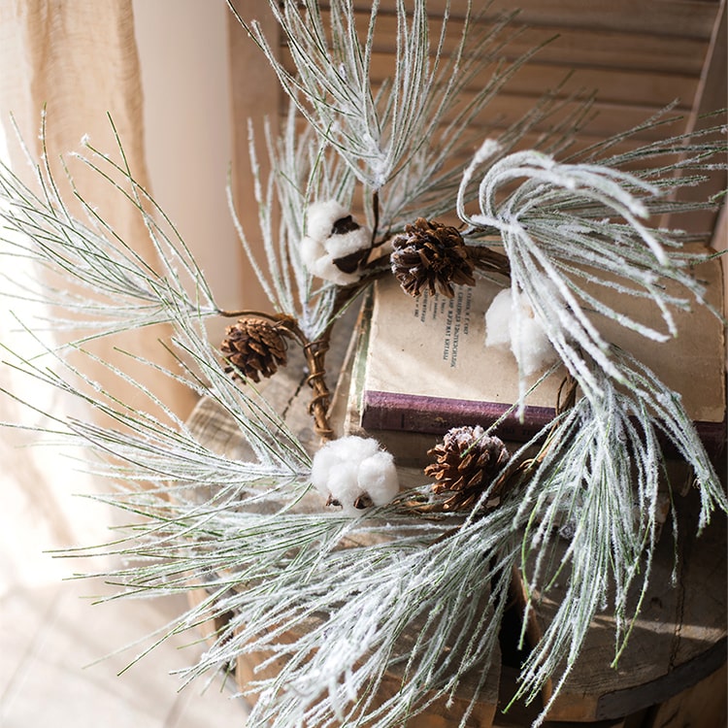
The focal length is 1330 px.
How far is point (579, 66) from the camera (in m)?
1.059
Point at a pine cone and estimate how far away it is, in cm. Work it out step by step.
Pixel: (431, 258)
Opposite edges: (392, 244), (475, 280)
Size in pixels = sqrt((475 - 392)**2 + (280 - 244)**2) = 90 px
Real size ~ 5.3 cm
Distance = focal length * real size / size in pixels = 1330 * 5.3 / 90 = 78.3 cm
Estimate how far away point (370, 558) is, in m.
0.778
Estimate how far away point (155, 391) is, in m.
1.123
